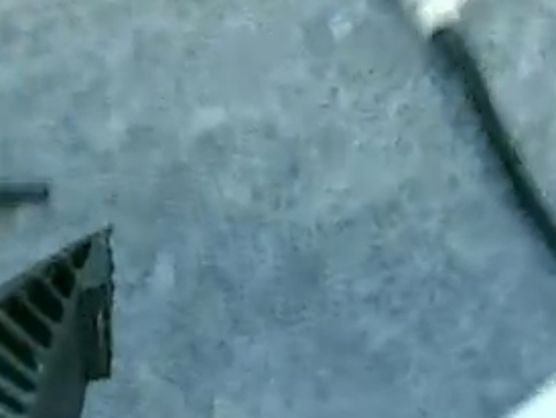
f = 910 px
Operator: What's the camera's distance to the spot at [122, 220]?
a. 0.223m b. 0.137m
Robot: a. 0.223m
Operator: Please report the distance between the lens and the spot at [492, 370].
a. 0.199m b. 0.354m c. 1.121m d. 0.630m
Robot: a. 0.199m
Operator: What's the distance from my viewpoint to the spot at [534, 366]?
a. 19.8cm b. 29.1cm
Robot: a. 19.8cm
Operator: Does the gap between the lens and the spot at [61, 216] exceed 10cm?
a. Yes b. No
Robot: a. Yes
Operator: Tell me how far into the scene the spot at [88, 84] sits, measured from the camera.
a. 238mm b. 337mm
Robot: a. 238mm
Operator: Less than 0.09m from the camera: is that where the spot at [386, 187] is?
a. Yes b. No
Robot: b. No
